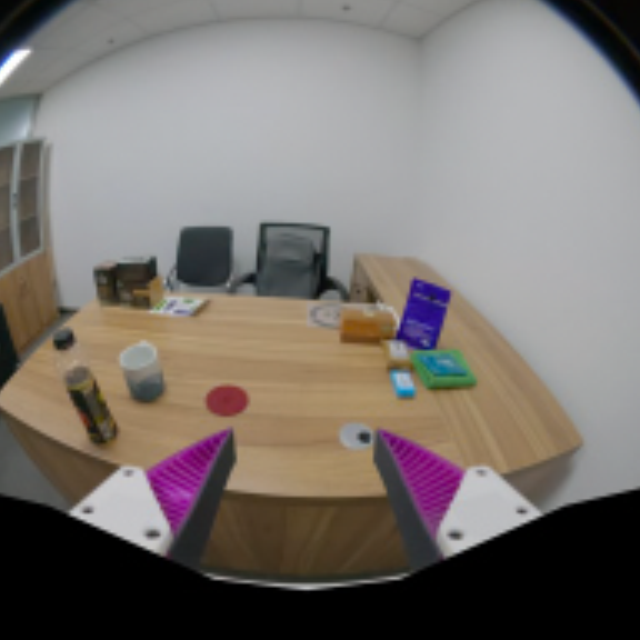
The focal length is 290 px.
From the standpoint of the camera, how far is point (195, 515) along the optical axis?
0.074 meters

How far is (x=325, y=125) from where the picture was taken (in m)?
1.660

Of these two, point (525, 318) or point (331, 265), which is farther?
point (331, 265)

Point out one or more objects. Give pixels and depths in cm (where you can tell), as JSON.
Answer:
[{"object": "wooden table", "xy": [285, 381], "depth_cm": 64.5}, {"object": "cabinet", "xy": [18, 238]}, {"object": "dark bottle", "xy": [91, 405], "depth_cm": 36.2}, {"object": "brown box", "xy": [368, 325], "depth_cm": 80.5}, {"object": "grey cup", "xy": [141, 371], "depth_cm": 48.4}, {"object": "purple sign", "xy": [425, 315], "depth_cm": 79.7}]

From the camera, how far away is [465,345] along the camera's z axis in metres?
0.883

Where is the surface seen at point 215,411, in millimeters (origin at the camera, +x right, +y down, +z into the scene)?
(-207, 182, 532)

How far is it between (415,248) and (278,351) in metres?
1.551

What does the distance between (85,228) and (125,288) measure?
1.749 metres

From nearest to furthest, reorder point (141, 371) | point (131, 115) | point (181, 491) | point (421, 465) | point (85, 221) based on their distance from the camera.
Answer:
1. point (181, 491)
2. point (421, 465)
3. point (141, 371)
4. point (131, 115)
5. point (85, 221)

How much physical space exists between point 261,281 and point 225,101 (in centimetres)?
135.6

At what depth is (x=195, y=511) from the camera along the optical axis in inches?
2.94

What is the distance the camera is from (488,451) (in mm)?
487

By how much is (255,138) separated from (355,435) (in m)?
1.921

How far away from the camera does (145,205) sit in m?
1.779

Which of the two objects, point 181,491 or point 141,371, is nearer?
point 181,491

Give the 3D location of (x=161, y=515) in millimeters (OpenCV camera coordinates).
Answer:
(-47, 59, 62)

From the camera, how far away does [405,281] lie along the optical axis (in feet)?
4.510

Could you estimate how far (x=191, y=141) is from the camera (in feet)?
5.314
